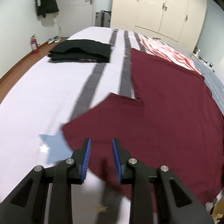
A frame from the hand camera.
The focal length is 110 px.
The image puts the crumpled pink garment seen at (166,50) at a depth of 0.618m.
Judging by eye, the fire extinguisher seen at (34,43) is 1.159m from the camera.
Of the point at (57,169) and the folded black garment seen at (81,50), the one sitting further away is the folded black garment seen at (81,50).
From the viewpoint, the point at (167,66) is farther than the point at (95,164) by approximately 0.299m.
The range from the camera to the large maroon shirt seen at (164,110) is 0.283m.
